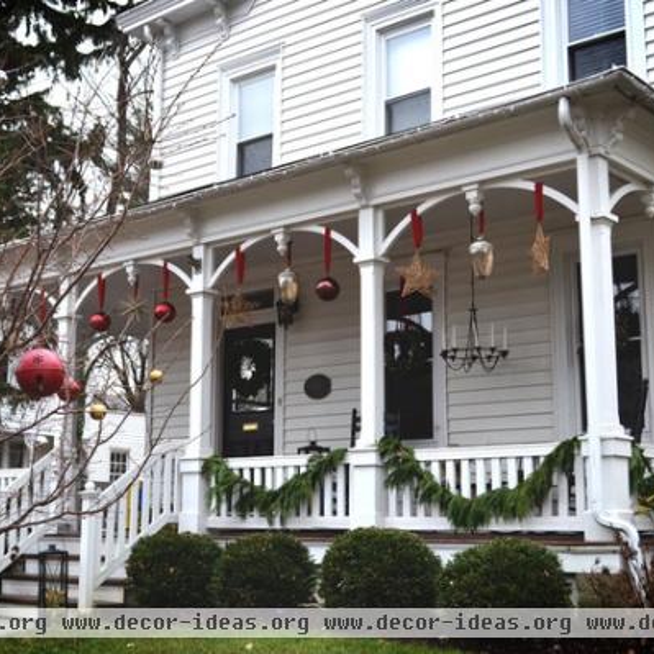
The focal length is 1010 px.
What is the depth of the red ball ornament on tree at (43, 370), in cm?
522.3
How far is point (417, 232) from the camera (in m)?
9.72
